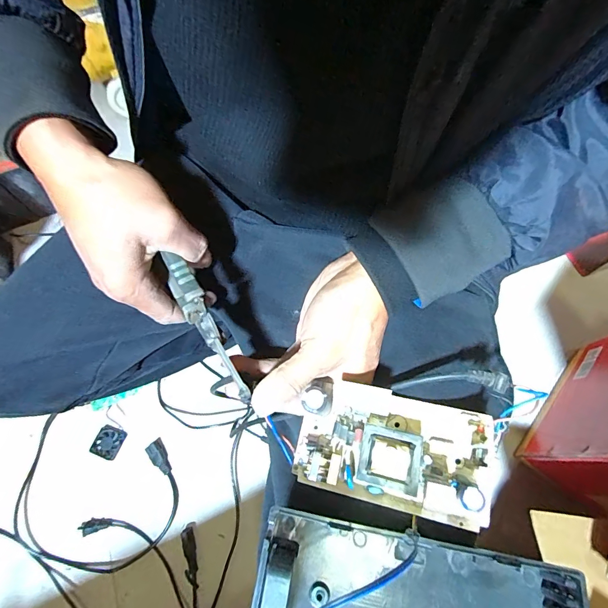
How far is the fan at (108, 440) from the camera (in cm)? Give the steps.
Endpoints: (116, 427), (100, 457)
True size: about 6.6 cm
Size in pixels = sqrt((116 - 100)^2 + (457 - 427)^2) = 34 px
Focal length: about 360 px
Depth = focal length * true size / size in pixels = 360 * 6.6 / 34 = 69.9 cm
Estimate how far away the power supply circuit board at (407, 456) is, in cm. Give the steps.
Endpoints: (300, 428), (495, 478)
True size: about 13.4 cm
Size in pixels = sqrt((495 - 300)^2 + (478 - 428)^2) = 201 px
Depth = focal length * true size / size in pixels = 360 * 13.4 / 201 = 24.0 cm
